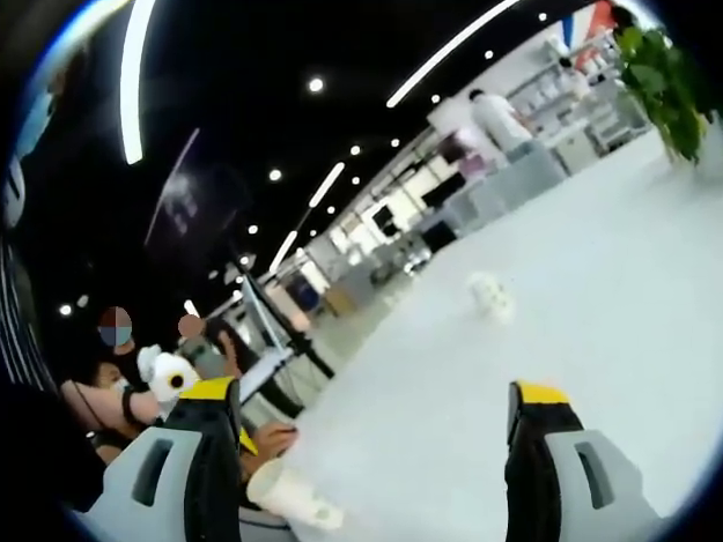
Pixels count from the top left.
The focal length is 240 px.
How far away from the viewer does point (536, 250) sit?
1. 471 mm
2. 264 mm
1.
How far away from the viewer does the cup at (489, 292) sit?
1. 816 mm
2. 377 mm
2.
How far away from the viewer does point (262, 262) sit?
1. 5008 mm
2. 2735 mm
1.
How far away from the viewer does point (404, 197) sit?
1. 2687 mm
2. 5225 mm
2.
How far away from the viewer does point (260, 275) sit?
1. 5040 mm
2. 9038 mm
1.
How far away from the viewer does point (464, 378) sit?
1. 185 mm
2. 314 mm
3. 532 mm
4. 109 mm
2.
